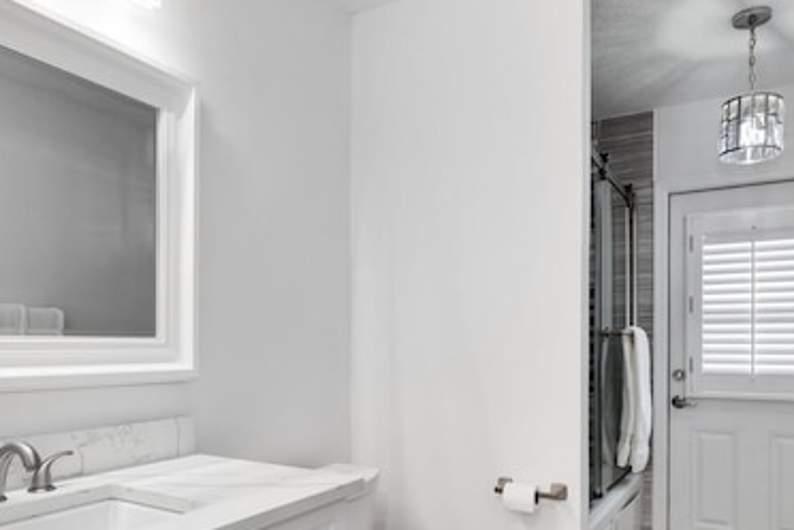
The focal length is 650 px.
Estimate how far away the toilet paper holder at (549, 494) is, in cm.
205.9
